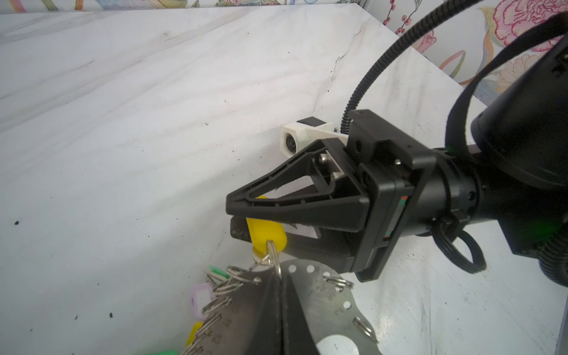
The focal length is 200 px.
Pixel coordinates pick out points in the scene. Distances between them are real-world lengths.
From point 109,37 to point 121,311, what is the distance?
36.0 cm

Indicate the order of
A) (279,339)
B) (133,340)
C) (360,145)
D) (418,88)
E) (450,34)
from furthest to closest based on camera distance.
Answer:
(450,34)
(418,88)
(133,340)
(360,145)
(279,339)

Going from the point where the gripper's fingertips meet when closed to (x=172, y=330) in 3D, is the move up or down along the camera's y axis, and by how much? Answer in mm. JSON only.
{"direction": "down", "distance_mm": 65}

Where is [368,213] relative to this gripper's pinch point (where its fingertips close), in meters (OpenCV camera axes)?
(0.046, -0.031, 0.008)

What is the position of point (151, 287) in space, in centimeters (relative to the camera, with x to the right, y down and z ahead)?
(-10.8, 9.0, 16.6)

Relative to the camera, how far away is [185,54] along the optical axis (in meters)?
0.324

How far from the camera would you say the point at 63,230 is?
172 mm

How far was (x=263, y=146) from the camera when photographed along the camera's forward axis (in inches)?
10.50

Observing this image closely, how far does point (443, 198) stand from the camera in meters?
0.119

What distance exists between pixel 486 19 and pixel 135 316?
83.6 cm

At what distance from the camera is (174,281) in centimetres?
17.2

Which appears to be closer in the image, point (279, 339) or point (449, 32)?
point (279, 339)

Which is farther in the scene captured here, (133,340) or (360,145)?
(133,340)

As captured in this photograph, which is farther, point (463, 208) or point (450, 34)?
point (450, 34)

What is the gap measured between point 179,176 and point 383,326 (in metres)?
0.251

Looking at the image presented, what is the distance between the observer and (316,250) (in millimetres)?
123

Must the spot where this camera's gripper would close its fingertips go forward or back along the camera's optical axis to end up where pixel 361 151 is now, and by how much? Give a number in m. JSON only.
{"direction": "forward", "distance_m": 0.026}

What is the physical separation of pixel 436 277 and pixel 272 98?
31.0 centimetres

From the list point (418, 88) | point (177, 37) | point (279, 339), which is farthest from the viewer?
point (418, 88)

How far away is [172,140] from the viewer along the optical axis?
240 mm

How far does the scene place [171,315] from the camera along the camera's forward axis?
16.0 cm

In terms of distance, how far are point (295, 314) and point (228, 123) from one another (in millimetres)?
245

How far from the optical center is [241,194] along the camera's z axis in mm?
128

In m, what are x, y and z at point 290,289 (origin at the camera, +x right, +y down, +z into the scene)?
(0.004, 0.044, 0.080)

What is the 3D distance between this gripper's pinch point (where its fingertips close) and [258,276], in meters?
0.012

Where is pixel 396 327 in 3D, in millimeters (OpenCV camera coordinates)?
(112, 141, 194)

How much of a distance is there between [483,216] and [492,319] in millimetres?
188
